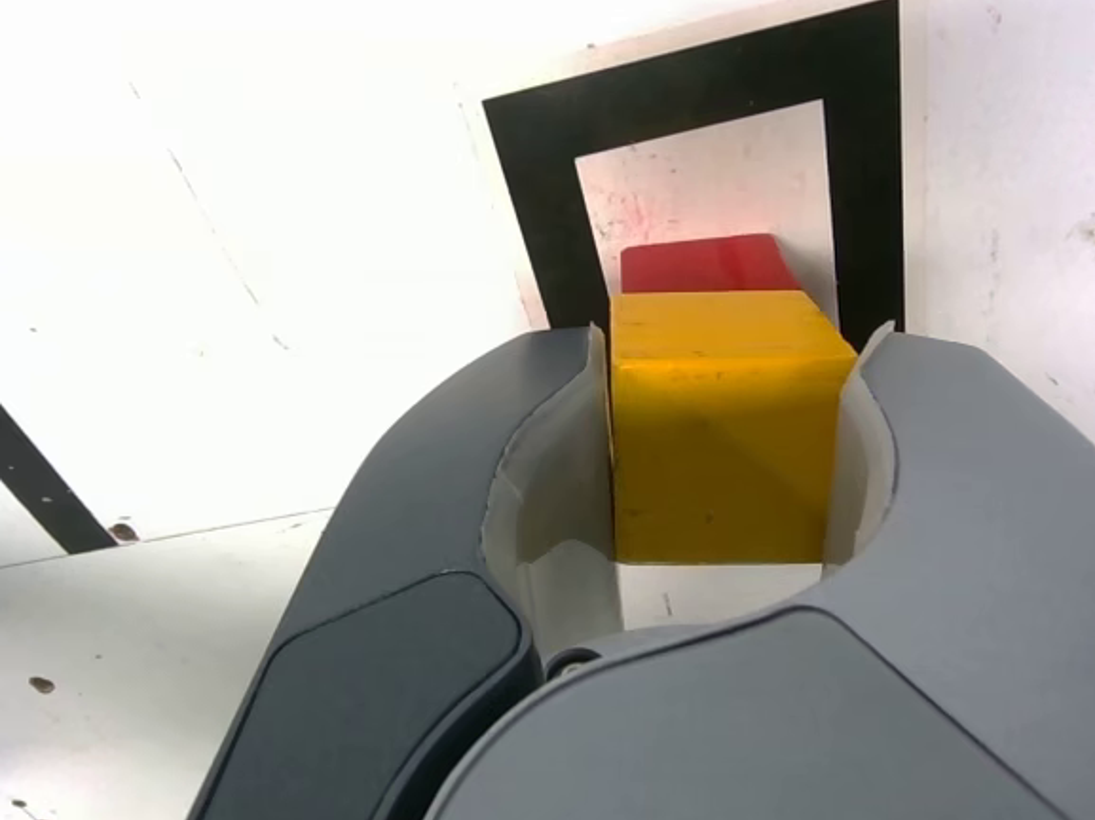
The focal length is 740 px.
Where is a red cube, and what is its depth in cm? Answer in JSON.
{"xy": [706, 264], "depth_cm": 18.0}
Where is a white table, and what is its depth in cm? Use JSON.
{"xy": [285, 196], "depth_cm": 18.8}
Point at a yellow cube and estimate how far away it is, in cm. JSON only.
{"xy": [725, 437], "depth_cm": 10.9}
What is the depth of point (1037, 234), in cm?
19.4
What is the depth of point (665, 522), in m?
0.115
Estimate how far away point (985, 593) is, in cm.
6.3
